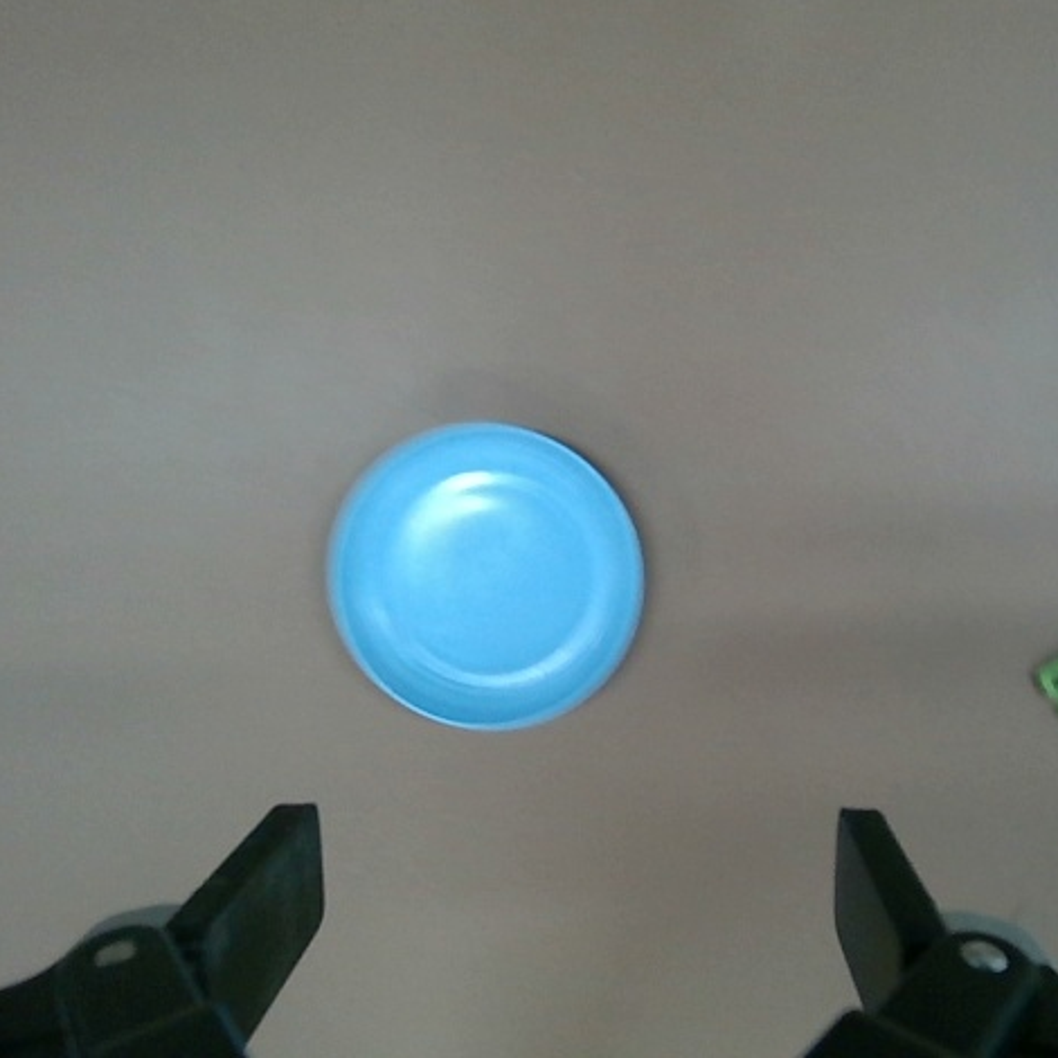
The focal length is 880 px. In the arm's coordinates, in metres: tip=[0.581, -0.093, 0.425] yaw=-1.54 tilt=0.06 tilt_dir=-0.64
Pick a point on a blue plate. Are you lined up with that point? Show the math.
Blue plate: pixel (482, 572)
Spot straight below the gripper: (597, 592)
Gap right in the picture: about -0.077 m
Gap up in the picture: about 0.014 m
Picture right, in the arm's axes = (cos(yaw), sin(yaw)) = (cos(-1.54), sin(-1.54)) = (0.031, -1.000)
Picture up, in the arm's axes = (-sin(yaw), cos(yaw)) = (1.000, 0.031)
Move = gap right * picture right + gap up * picture up = -0.077 * (0.031, -1.000) + 0.014 * (1.000, 0.031) = (0.012, 0.077) m
Goal = tip + move = (0.581, -0.093) + (0.012, 0.077) = (0.593, -0.016) m
Length of the move = sqrt(0.012^2 + 0.077^2) = 0.078 m
Lined up (within 0.02 m)? 0.078 >= 0.02, so no
